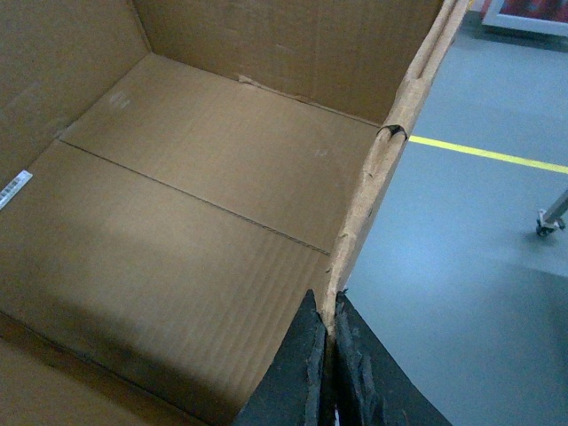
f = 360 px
> Who's farther from the camera here, the spot at (186, 209) or the spot at (438, 39)?
The spot at (186, 209)
> Who's farther from the camera here, the spot at (260, 142) or the spot at (24, 326)?
The spot at (260, 142)
> Who's farther from the camera here, the spot at (360, 399) or the spot at (143, 79)?
The spot at (143, 79)
> How far is the spot at (143, 79) to the spot at (260, 142)?
15.6 centimeters
